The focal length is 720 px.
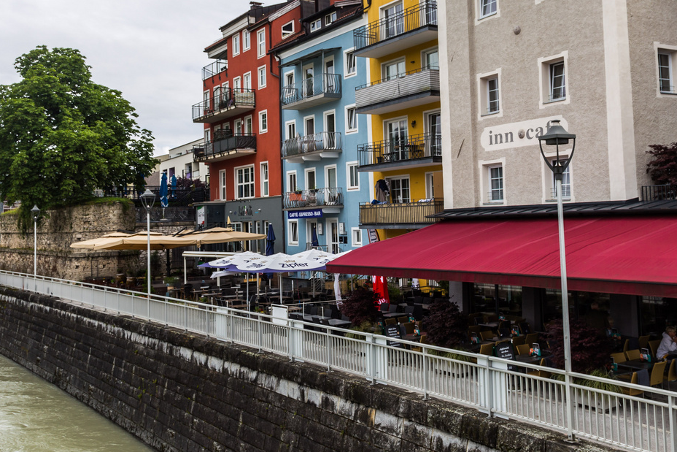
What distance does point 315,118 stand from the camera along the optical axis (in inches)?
1369

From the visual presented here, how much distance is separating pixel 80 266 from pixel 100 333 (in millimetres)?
22369

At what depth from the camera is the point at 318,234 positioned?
3490 cm

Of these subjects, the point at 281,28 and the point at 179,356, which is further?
the point at 281,28

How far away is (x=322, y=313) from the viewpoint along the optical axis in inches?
838

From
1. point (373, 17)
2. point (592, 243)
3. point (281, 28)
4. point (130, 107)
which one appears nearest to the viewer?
point (592, 243)

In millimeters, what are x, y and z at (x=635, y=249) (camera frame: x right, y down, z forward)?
(5175, 395, 12507)

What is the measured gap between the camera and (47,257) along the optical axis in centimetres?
4654

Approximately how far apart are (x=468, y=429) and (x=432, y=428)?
2.36ft

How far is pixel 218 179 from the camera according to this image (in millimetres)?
45009

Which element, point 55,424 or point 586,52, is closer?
point 586,52

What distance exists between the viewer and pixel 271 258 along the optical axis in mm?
22578

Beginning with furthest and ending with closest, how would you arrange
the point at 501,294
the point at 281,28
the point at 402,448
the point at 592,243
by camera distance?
the point at 281,28 → the point at 501,294 → the point at 592,243 → the point at 402,448

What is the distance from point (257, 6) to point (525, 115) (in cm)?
2896

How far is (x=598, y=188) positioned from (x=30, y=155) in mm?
35369

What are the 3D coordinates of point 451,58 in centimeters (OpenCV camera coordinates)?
(334, -495, 2081)

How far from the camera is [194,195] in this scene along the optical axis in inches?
1914

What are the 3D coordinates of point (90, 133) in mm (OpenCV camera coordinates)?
(-14974, -5640, 43368)

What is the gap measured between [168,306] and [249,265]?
340cm

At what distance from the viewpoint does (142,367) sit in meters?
19.4

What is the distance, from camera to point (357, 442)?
11.5m

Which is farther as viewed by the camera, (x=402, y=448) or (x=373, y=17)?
(x=373, y=17)

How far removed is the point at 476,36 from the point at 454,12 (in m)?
1.23
